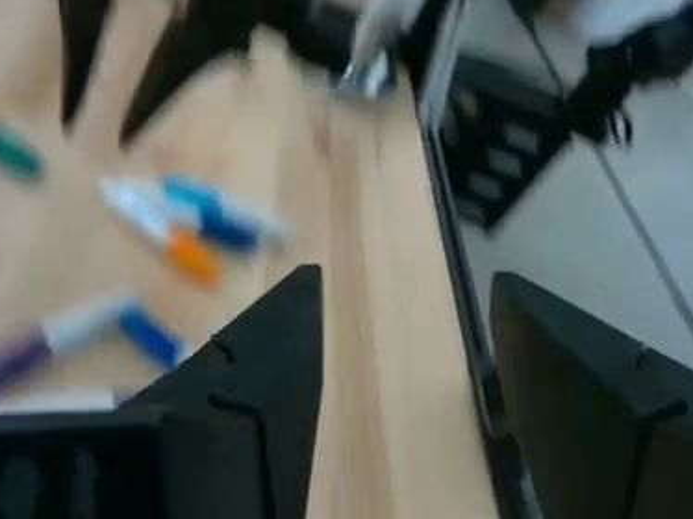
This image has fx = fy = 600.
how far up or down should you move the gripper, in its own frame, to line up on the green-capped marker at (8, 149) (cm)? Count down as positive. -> 4.1
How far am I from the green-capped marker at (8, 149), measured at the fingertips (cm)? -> 32.7
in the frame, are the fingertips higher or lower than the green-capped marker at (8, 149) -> lower
